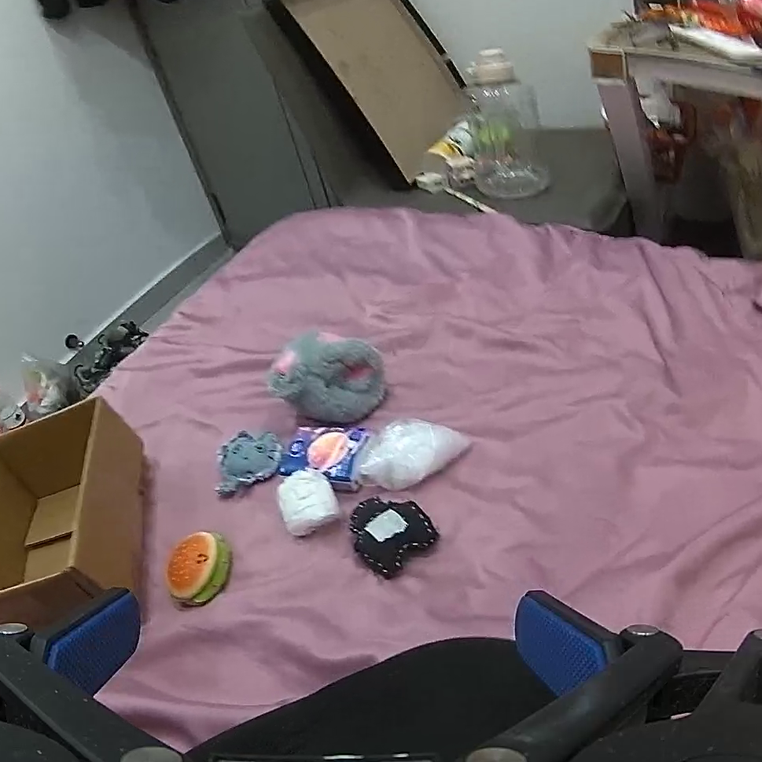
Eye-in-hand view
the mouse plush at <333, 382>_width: 10 centimetres
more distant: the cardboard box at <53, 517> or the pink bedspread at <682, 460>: The cardboard box
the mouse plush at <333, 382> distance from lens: 50 centimetres
